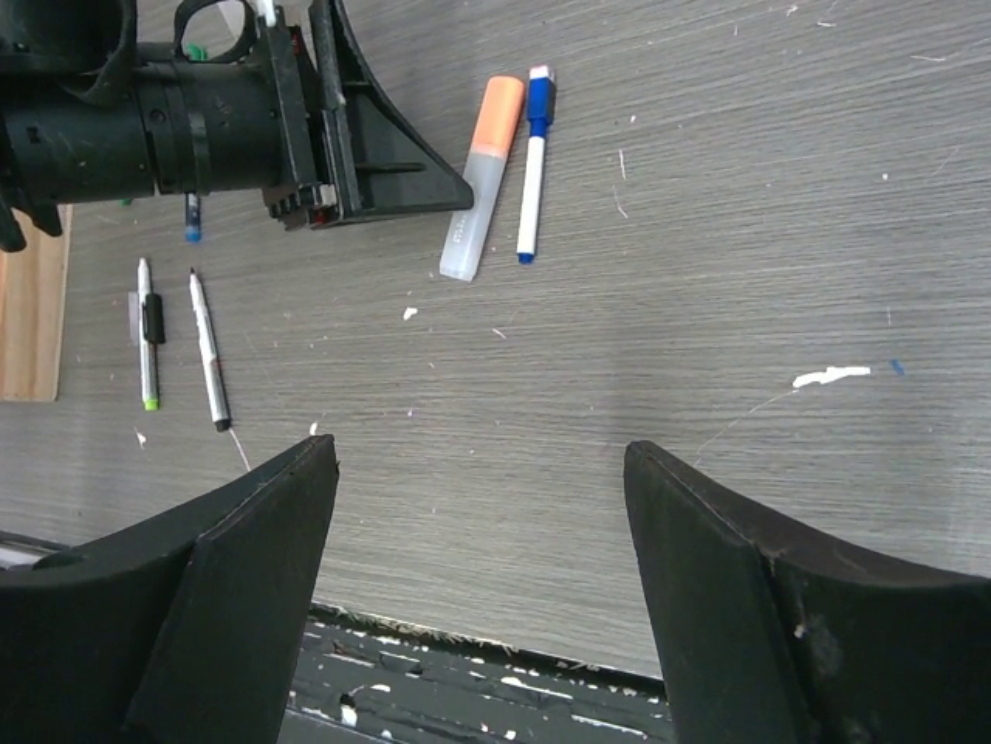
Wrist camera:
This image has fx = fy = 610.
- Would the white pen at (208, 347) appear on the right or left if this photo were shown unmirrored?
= left
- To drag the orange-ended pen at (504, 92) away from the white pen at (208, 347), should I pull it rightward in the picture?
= yes
